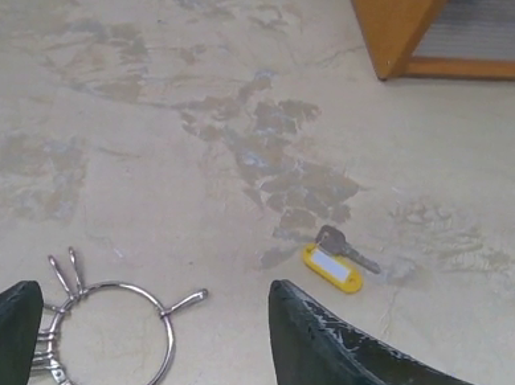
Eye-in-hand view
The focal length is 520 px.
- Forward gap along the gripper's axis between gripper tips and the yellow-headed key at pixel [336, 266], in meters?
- Approximately 0.145 m.
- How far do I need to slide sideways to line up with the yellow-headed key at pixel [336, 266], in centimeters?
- It comes to 12.5 cm right.
